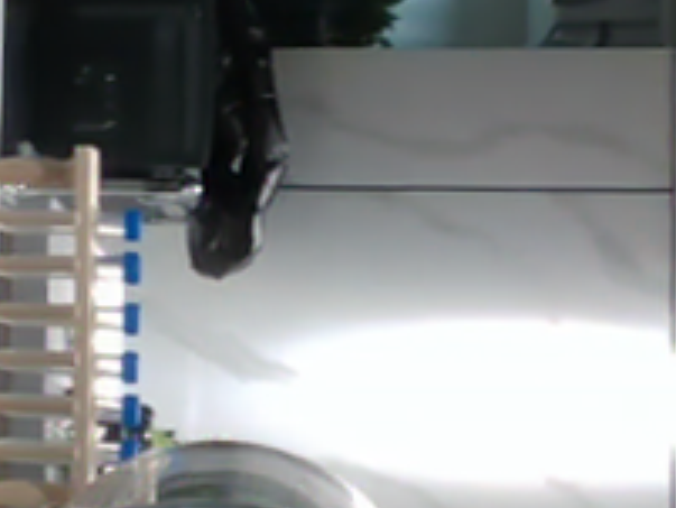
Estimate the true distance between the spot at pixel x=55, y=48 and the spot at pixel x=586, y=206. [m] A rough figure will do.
1.6 m
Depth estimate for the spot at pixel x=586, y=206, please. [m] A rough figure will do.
4.2 m
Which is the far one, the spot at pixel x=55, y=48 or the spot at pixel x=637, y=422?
the spot at pixel x=637, y=422
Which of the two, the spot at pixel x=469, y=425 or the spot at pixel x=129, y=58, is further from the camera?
the spot at pixel x=469, y=425
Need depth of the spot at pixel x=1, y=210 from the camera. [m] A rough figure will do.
1.0 m
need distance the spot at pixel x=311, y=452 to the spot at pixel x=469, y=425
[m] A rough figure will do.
0.4 m
